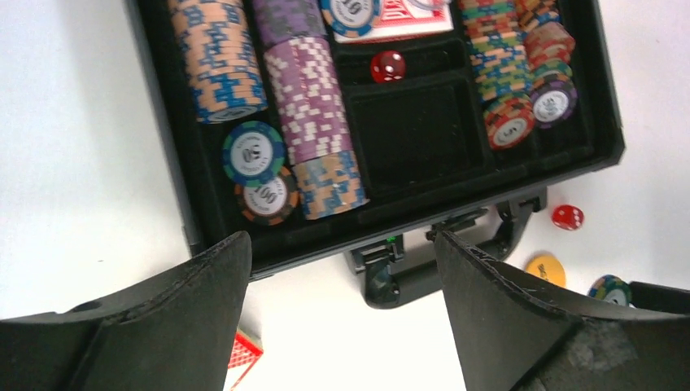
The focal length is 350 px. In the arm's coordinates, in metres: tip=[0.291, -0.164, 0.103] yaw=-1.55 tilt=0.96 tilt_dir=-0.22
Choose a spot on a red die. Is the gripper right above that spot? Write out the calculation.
Red die: pixel (386, 61)
Going straight down, the gripper lands at: (312, 231)
Error right in the picture ~ 0.055 m
Error up in the picture ~ 0.114 m
Picture right, in the arm's axes = (cos(yaw), sin(yaw)) = (cos(-1.55), sin(-1.55)) = (0.021, -1.000)
Picture up, in the arm's axes = (-sin(yaw), cos(yaw)) = (1.000, 0.021)
Move = error right * picture right + error up * picture up = 0.055 * (0.021, -1.000) + 0.114 * (1.000, 0.021) = (0.115, -0.053) m
New position = tip + move = (0.291, -0.164) + (0.115, -0.053) = (0.406, -0.217) m
Length of the move = sqrt(0.115**2 + (-0.053)**2) = 0.127 m
Lined up (within 0.02 m)? 0.127 >= 0.02, so no
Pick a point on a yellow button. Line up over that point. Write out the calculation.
Yellow button: pixel (544, 266)
Going straight down, the gripper lands at: (312, 231)
Error right in the picture ~ 0.217 m
Error up in the picture ~ -0.038 m
Picture right, in the arm's axes = (cos(yaw), sin(yaw)) = (cos(-1.55), sin(-1.55)) = (0.021, -1.000)
Picture up, in the arm's axes = (-sin(yaw), cos(yaw)) = (1.000, 0.021)
Move = error right * picture right + error up * picture up = 0.217 * (0.021, -1.000) + (-0.038) * (1.000, 0.021) = (-0.033, -0.218) m
New position = tip + move = (0.291, -0.164) + (-0.033, -0.218) = (0.258, -0.382) m
Length of the move = sqrt((-0.033)**2 + (-0.218)**2) = 0.220 m
Lined up before moving (within 0.02 m)? 0.220 >= 0.02, so no
